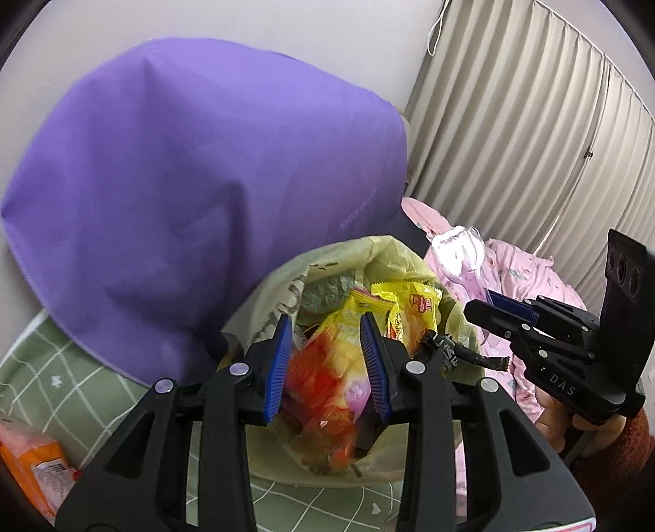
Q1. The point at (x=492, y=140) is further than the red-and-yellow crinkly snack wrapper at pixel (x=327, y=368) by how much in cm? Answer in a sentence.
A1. Measured from the camera, the point at (x=492, y=140) sits behind the red-and-yellow crinkly snack wrapper at pixel (x=327, y=368) by 110.8 centimeters.

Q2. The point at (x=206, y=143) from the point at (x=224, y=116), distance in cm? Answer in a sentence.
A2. As the crow flies, the point at (x=206, y=143) to the point at (x=224, y=116) is 2.6 centimeters.

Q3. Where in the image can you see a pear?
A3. I can't answer that: there isn't a pear in the photo.

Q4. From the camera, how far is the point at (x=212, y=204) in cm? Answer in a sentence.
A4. The camera sees the point at (x=212, y=204) at a depth of 18.5 centimeters.

